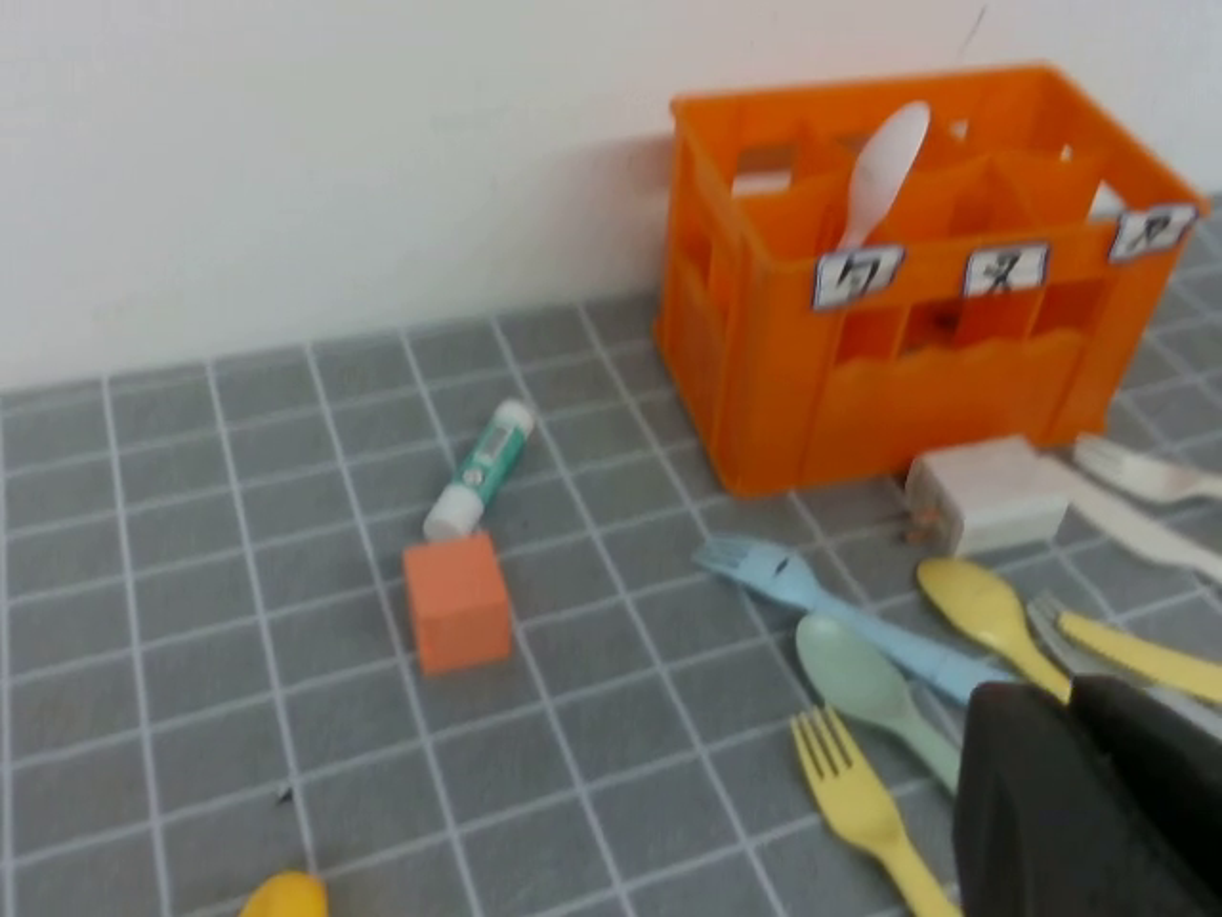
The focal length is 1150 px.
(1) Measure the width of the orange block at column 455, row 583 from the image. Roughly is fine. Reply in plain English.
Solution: It measures about 4 centimetres.
